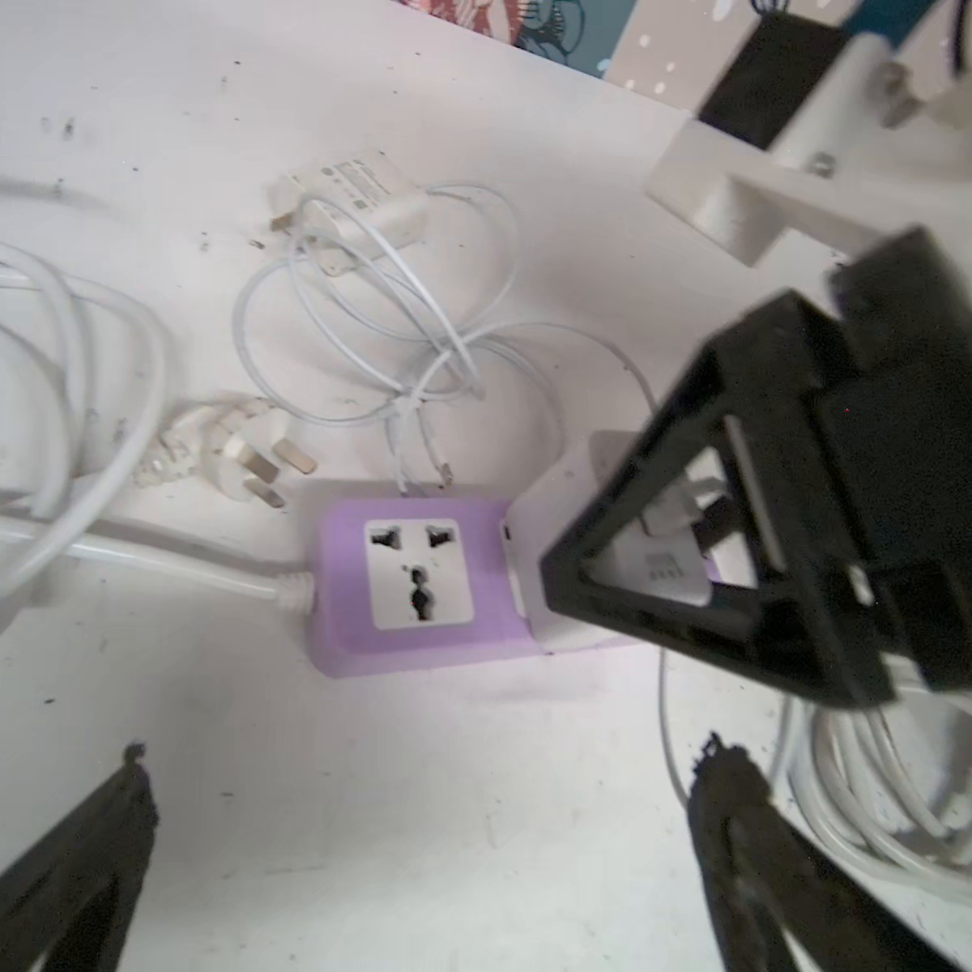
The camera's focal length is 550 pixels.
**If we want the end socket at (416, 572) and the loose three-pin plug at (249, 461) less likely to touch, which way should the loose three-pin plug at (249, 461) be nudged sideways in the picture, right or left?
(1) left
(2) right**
1

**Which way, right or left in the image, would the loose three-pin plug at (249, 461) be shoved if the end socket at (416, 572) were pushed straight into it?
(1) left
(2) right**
1

